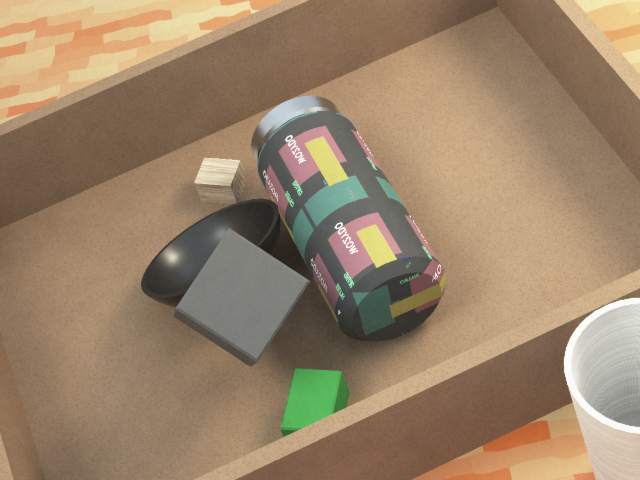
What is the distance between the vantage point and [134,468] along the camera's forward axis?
72.0 centimetres

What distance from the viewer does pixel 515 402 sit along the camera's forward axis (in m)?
0.67

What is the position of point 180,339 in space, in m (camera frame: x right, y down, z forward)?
(-0.082, 0.058, 0.767)

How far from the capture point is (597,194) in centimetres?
77.1

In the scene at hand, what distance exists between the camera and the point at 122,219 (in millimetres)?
834

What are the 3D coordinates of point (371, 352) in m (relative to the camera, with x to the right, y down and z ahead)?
(0.029, 0.063, 0.735)

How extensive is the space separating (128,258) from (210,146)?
3.83 inches

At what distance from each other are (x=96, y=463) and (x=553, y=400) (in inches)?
9.93

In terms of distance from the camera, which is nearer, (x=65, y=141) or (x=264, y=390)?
(x=264, y=390)

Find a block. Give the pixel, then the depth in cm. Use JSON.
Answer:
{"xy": [220, 180], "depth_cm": 81.3}

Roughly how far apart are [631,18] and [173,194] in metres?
0.32

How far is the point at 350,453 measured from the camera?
2.112 ft

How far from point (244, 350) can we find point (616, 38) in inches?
13.70

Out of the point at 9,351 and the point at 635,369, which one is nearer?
the point at 635,369

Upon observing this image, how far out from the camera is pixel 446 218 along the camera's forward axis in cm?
78.2

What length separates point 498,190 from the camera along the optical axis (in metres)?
0.79

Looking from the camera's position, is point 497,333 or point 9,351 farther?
point 9,351

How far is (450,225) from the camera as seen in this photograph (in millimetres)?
779
